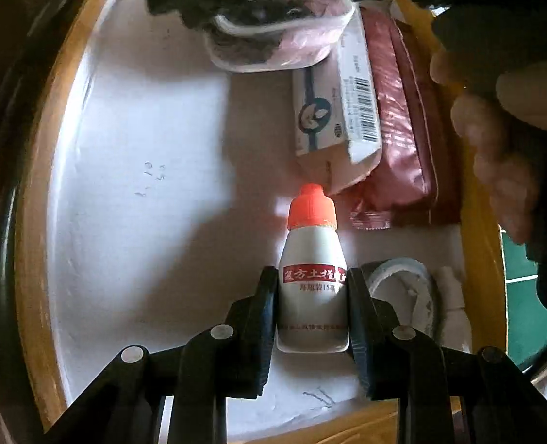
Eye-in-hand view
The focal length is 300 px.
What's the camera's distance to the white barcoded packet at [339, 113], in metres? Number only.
0.132
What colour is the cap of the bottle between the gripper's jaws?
The cap is orange-red.
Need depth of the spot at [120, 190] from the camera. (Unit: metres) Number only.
0.118
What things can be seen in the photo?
In view are a small white bottle, a white box with a barcode, a dark red packet, a grey ring-shaped item, a wooden-rimmed tray or drawer, black gripper jaws and part of a person's hand.
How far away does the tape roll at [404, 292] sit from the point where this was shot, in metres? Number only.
0.146
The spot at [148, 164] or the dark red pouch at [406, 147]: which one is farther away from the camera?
dark red pouch at [406, 147]
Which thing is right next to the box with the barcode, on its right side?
A shiny dark red packet is next to the barcoded box on its right.
